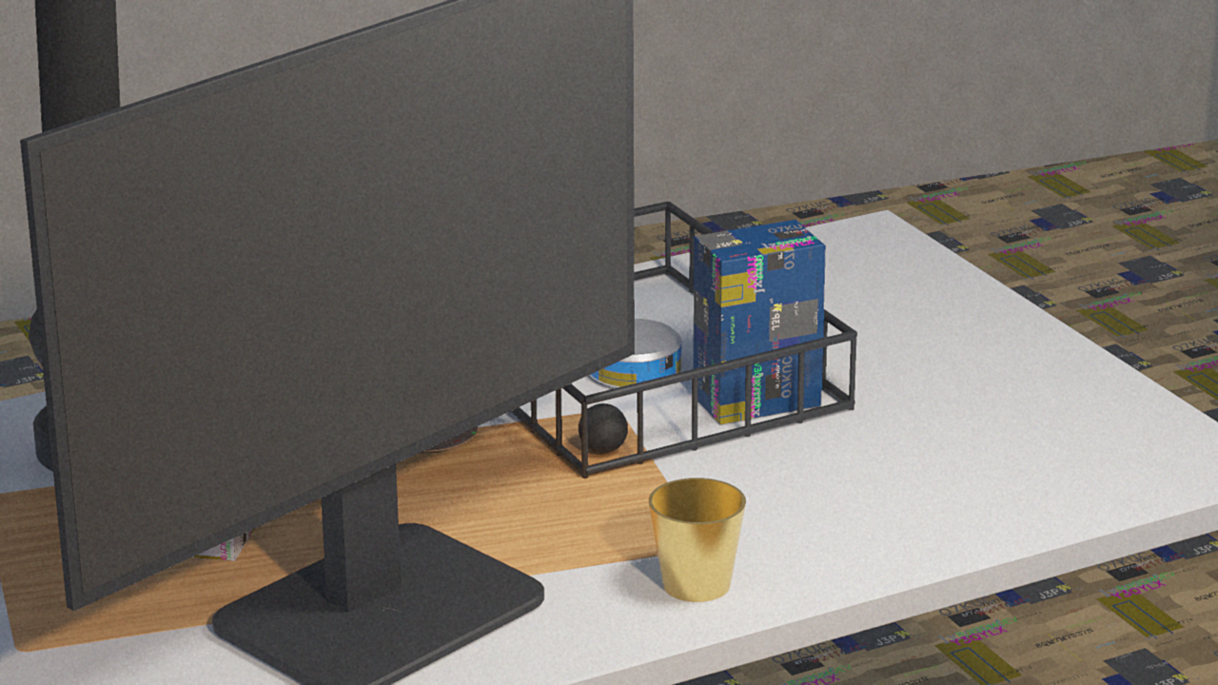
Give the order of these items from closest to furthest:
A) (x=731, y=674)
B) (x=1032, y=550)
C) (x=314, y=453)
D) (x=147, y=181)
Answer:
(x=147, y=181), (x=314, y=453), (x=1032, y=550), (x=731, y=674)

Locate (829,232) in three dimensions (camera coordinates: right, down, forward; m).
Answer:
(0.220, -0.110, 2.934)

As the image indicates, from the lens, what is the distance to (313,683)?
7.099 feet

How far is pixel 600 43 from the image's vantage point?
2252 mm

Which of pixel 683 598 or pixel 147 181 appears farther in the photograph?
pixel 683 598

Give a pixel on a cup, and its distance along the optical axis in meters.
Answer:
(697, 536), 2.246 meters

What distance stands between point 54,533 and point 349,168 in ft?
1.581

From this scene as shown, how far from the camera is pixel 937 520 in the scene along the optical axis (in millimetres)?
2398

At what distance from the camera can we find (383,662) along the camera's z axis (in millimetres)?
2185

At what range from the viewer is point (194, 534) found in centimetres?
209.3

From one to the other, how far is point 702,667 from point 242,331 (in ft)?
1.470

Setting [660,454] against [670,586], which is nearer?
[670,586]

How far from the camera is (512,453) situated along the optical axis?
2508 mm

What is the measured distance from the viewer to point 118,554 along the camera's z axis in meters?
2.046

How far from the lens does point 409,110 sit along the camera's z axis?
2124 millimetres

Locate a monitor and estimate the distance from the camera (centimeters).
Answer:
(331, 309), 212.6 centimeters

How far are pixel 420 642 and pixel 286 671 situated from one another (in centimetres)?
10.2

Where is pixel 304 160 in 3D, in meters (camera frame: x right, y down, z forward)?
(-0.214, -0.128, 2.062)

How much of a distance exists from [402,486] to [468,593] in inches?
8.03
